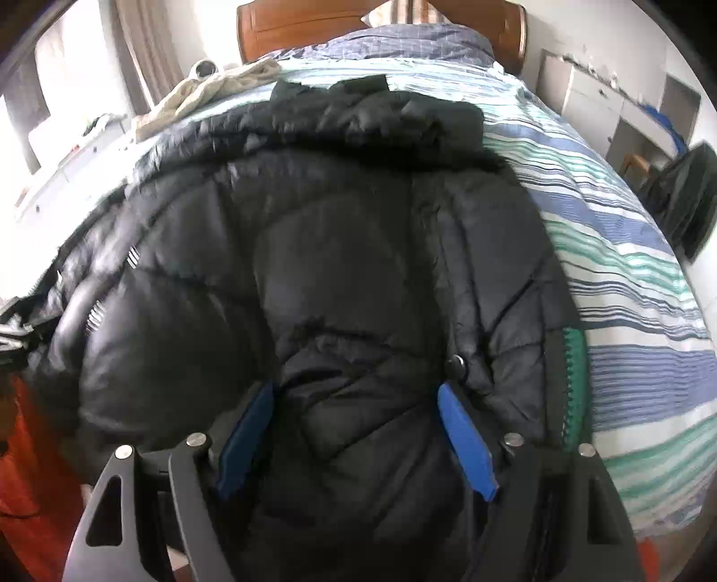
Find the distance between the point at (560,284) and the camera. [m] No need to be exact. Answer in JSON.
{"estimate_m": 0.11}
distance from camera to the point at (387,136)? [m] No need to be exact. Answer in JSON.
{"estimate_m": 0.19}
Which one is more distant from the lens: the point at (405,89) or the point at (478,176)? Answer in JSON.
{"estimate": "point at (405,89)"}
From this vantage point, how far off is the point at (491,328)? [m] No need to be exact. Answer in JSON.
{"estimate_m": 0.11}
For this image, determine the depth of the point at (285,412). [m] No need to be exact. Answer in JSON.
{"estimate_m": 0.10}
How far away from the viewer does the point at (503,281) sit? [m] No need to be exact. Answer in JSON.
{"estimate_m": 0.11}
